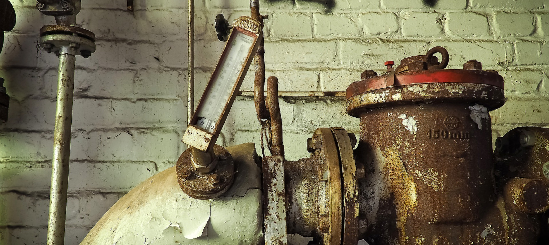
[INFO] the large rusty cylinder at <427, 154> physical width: 29 centimeters
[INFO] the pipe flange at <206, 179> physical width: 12 centimeters
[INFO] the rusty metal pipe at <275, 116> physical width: 2 centimeters
